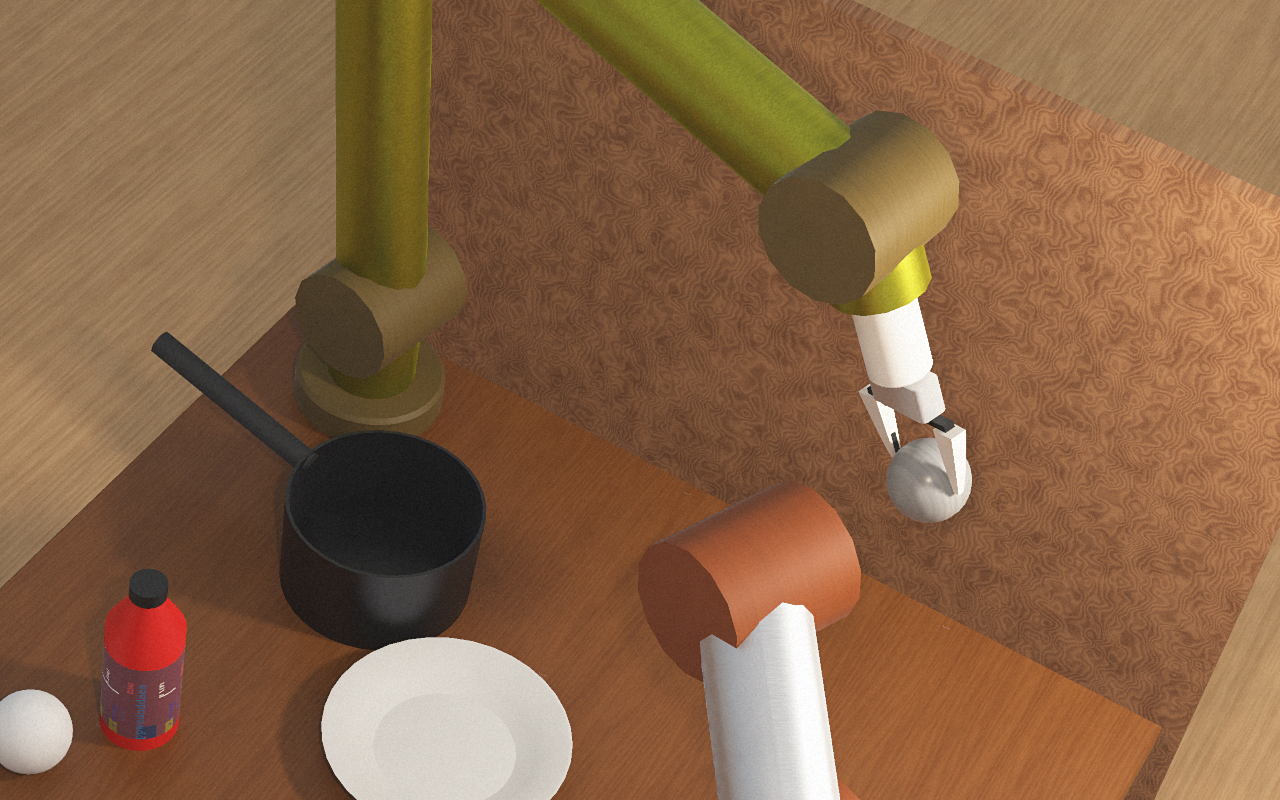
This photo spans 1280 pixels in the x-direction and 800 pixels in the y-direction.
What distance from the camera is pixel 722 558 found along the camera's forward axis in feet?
6.617

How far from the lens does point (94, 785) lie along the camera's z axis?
2.364 metres

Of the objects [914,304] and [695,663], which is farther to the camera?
[914,304]

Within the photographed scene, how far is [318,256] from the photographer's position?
3808 millimetres

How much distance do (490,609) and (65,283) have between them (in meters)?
1.317

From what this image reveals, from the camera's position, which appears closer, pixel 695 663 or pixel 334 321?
pixel 695 663

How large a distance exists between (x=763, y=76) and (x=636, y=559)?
0.593m

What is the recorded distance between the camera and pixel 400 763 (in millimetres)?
2424

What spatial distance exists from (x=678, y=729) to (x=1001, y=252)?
1.641ft

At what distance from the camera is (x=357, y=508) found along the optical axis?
8.584 feet

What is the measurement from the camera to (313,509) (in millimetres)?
2586

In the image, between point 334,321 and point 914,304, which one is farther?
point 334,321

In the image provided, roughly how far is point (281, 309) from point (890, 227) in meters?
1.715

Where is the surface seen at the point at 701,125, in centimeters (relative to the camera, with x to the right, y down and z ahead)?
(4.5, -20.3, 219.8)

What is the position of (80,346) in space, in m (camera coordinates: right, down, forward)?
(-0.682, -0.065, 3.624)

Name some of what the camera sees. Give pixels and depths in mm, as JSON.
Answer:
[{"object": "ball", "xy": [33, 731], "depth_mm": 2318}, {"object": "pot", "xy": [363, 522], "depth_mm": 2606}]

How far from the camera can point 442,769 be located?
95.55 inches

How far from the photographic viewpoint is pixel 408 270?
8.466ft
